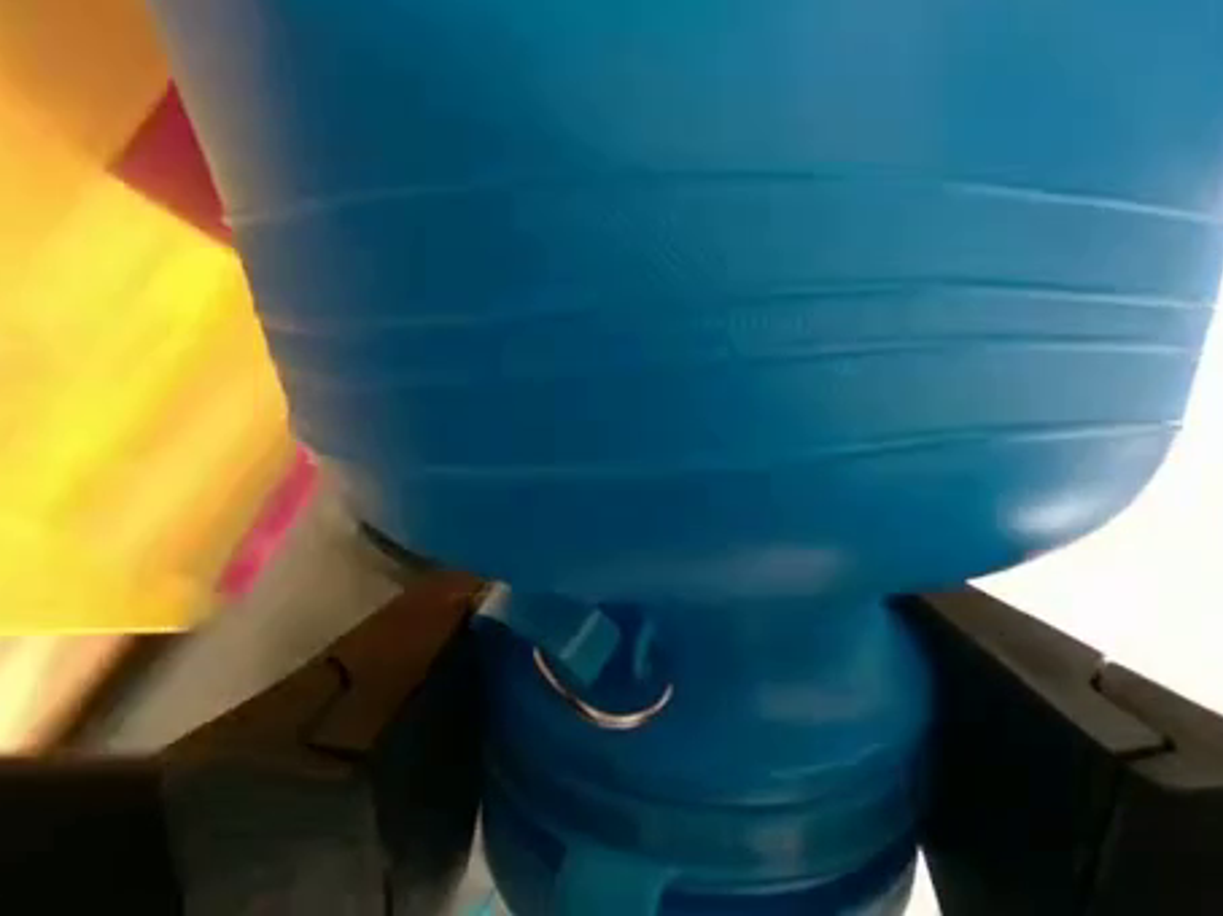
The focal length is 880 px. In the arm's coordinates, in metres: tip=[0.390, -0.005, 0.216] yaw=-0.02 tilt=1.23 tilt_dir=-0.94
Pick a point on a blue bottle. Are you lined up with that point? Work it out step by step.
Blue bottle: pixel (734, 230)
Spot straight below the gripper: left of the picture
Offset right in the picture ≈ 0.010 m
Offset up in the picture ≈ 0.058 m
Picture right, in the arm's axes = (cos(yaw), sin(yaw)) = (cos(-0.02), sin(-0.02)) = (1.000, -0.020)
Picture up, in the arm's axes = (-sin(yaw), cos(yaw)) = (0.020, 1.000)
Move = offset right × picture right + offset up × picture up = 0.010 × (1.000, -0.020) + 0.058 × (0.020, 1.000) = (0.011, 0.058) m
New position = tip + move = (0.390, -0.005) + (0.011, 0.058) = (0.401, 0.053) m
Length of the move = √(0.011² + 0.058²) = 0.059 m
Lined up (within 0.02 m)? 0.059 ≥ 0.02, so no
